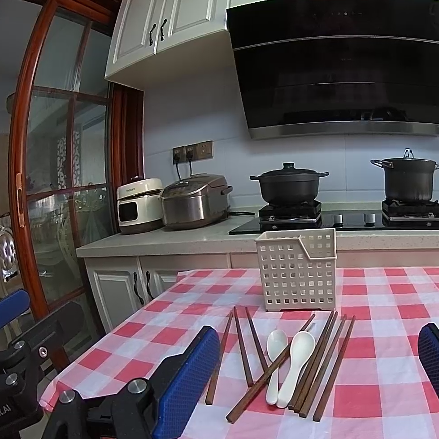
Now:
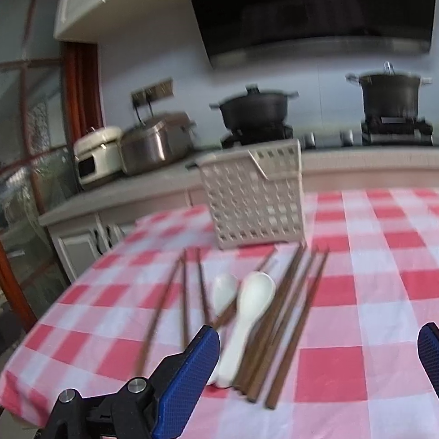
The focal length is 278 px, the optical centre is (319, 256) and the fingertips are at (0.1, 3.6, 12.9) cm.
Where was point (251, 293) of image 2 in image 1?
[299, 346]
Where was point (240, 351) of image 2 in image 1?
[293, 384]
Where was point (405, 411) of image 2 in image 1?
[407, 424]
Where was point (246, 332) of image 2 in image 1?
[297, 372]
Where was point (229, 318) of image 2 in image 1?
[283, 362]
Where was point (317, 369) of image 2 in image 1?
[347, 397]
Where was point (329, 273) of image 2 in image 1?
[355, 335]
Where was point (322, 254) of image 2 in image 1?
[349, 320]
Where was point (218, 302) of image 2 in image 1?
[272, 351]
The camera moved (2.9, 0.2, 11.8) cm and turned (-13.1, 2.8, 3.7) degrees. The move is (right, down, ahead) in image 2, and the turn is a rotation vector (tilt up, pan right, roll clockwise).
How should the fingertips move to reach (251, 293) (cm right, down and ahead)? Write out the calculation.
Match in image 1: (299, 346)
Lens distortion: small
Without the rotation = (299, 346) rotated by (13.1, -2.8, -3.7) degrees = (290, 281)
Parallax in x = 290 − 251 = 39 px
Pixels from centre = 290 − 319 = -29 px
Depth = (focal length × move right − pixels from centre × move ahead) / parallax = (278 × 2.9 − (-29) × 11.8) / 39 = (806.2 − (-342.2)) / 39 = 1148.4 / 39 = 29.4 cm
Right of the camera ≈ -7.4 cm
Down from the camera ≈ 4.1 cm
Offset = (right, down, depth) − fingertips = (-7.4, 4.1, 29.4) − (0.1, 3.6, 12.9) = (-7.5, 0.5, 16.5) cm
Between the fingers? no
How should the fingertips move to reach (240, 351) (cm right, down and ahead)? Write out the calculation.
Match in image 1: (293, 384)
Lens distortion: too large to triangulate
Depth by eye ≈ 22.5 cm
Right of the camera ≈ -6.9 cm
Down from the camera ≈ 8.3 cm
Offset = (right, down, depth) − fingertips = (-6.9, 8.3, 22.5) − (0.1, 3.6, 12.9) = (-7.0, 4.7, 9.6) cm
Between the fingers? no
